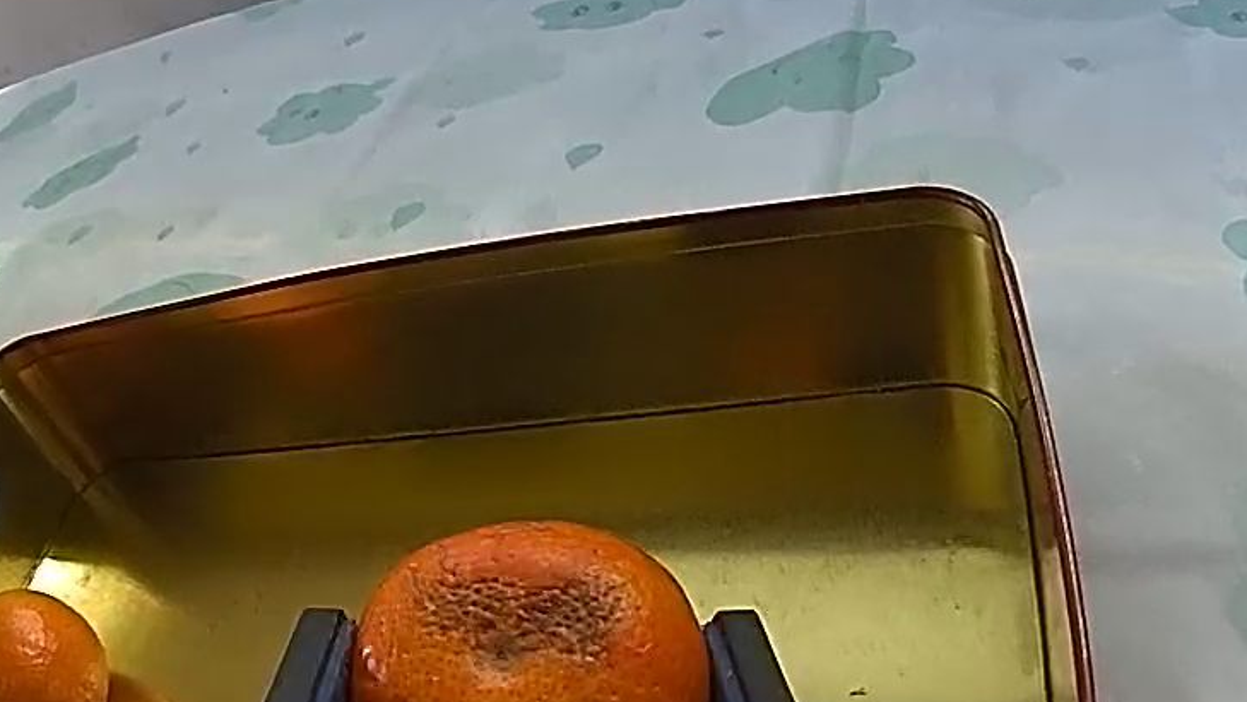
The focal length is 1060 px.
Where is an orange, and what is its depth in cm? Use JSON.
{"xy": [531, 663], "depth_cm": 10.3}
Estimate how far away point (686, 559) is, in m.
0.193
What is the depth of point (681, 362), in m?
0.213
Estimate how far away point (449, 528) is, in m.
0.219
